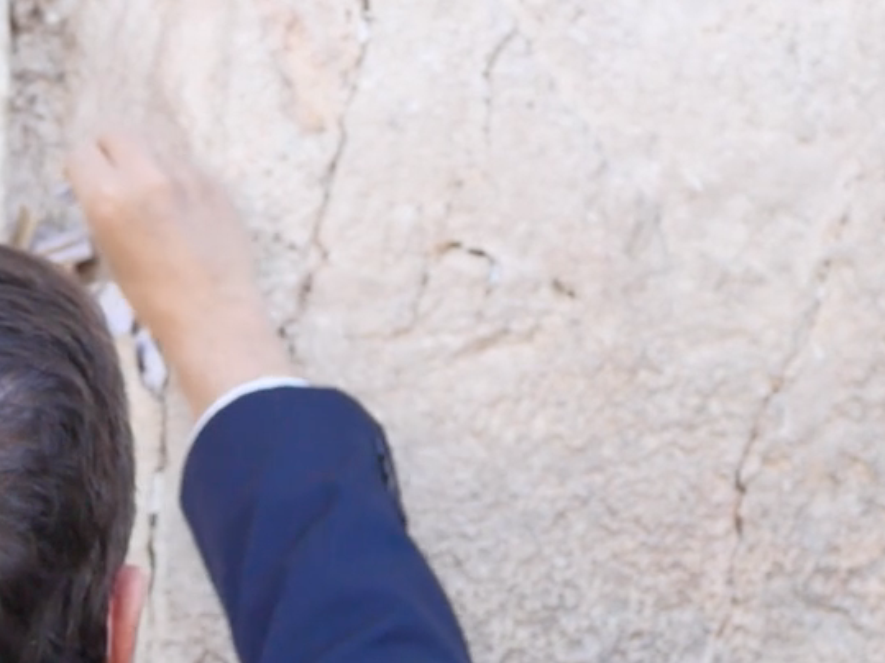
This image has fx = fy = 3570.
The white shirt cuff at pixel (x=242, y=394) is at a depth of 1.63 m.
